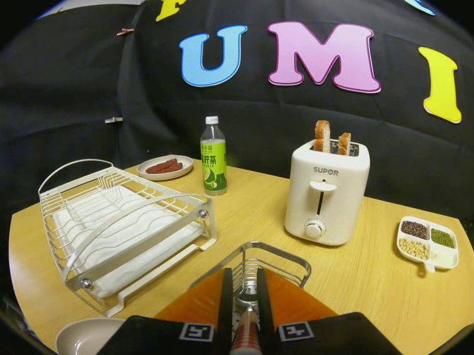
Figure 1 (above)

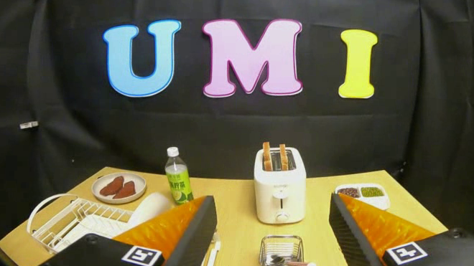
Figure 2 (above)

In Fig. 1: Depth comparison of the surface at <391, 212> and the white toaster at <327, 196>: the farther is the surface at <391, 212>.
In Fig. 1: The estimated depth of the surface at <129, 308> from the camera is 17.6 centimetres.
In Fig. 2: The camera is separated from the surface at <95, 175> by 81.0 centimetres.
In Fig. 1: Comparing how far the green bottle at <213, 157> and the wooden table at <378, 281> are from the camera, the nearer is the wooden table.
